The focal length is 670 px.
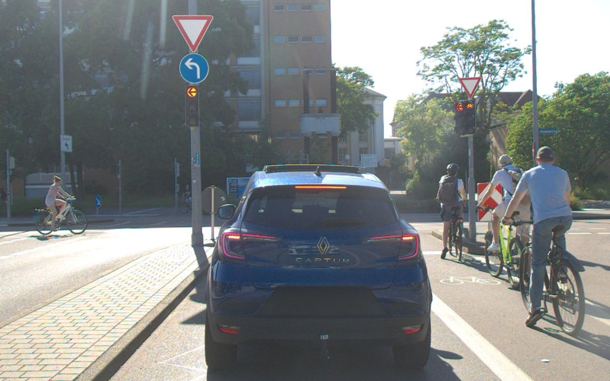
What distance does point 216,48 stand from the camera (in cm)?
5372

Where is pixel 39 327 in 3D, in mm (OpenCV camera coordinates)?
(-2466, 1218, 6286)

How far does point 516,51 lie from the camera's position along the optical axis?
6933cm

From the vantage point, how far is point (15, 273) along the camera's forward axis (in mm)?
11259

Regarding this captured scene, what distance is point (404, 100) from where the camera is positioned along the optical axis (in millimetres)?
78056

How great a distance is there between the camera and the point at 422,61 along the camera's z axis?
69.4m

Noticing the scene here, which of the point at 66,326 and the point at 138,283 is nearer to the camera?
the point at 66,326

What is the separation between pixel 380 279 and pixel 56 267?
865 cm

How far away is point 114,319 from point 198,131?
1833 inches

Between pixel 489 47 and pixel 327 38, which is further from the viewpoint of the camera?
pixel 327 38

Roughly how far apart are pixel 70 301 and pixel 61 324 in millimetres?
1244

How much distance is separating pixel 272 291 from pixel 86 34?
50.7m

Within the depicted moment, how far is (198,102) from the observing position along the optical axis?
53.7m

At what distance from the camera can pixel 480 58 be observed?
65707 mm

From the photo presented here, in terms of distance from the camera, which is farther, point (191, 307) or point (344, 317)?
point (191, 307)

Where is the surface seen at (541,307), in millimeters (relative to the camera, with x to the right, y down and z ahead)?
(2453, 1163, 6936)

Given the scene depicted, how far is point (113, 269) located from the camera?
11.1 metres

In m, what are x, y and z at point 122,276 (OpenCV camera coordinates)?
(-2.56, 1.15, 9.43)

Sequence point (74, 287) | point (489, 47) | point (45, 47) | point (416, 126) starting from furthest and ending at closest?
point (416, 126) → point (489, 47) → point (45, 47) → point (74, 287)

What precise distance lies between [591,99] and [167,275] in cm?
3985

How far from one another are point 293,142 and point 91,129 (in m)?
34.1

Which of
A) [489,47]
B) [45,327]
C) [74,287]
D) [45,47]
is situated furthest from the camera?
[489,47]

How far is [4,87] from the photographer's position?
49949 millimetres
